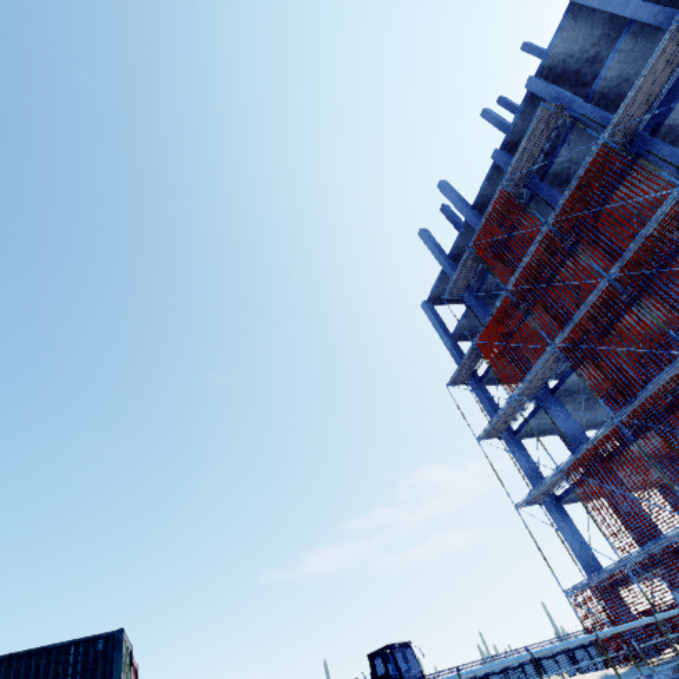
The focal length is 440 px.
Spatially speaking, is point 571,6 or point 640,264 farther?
point 571,6

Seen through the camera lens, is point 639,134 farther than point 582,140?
No

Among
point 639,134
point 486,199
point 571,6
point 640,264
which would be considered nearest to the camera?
point 640,264

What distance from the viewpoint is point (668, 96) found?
2203 centimetres

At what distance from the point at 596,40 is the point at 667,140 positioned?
8.43 metres

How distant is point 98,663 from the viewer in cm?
1280

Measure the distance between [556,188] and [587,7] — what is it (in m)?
8.55

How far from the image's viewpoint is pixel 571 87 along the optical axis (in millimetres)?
25126

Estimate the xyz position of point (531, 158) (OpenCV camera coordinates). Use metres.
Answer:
(9.72, -9.41, 23.24)

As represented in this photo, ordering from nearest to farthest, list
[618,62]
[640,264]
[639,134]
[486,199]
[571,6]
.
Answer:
[640,264] → [639,134] → [618,62] → [571,6] → [486,199]

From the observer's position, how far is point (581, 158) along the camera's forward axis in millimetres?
23814

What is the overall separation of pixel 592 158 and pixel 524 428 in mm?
14709

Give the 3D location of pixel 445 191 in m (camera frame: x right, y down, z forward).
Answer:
(7.34, -10.58, 31.50)

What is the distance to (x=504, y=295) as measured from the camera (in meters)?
24.3

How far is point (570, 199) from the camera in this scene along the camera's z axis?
20617 millimetres

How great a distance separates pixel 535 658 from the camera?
24.1 m

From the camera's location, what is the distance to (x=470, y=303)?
2978cm

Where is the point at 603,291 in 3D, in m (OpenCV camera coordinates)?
(10.61, -2.08, 18.99)

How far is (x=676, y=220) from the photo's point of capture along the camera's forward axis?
53.5ft

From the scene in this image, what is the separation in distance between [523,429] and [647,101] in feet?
55.6

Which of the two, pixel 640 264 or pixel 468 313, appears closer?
pixel 640 264

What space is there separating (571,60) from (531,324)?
1413cm

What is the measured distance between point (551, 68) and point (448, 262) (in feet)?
41.1
